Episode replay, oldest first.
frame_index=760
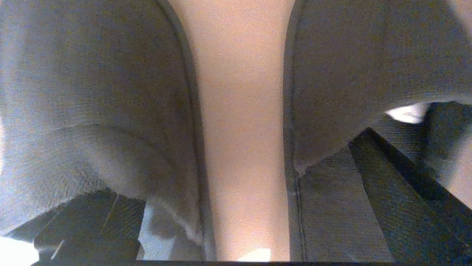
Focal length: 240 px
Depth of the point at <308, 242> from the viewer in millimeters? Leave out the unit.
128
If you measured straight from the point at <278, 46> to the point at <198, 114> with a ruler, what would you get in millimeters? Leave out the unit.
60
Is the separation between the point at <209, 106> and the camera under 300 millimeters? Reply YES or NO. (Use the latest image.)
YES.
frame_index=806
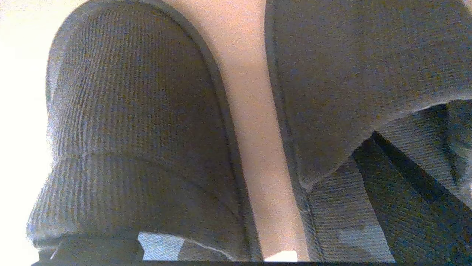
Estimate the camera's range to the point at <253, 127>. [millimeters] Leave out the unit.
146
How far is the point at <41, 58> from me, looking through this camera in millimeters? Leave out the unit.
154
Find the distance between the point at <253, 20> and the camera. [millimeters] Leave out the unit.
143
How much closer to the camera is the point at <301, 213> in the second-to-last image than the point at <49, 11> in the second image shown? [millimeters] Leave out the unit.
22
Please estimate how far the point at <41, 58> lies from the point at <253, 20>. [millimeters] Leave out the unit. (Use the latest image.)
138
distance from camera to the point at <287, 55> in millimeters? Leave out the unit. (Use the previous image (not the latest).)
135
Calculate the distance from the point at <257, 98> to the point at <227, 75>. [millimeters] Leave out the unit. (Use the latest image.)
23
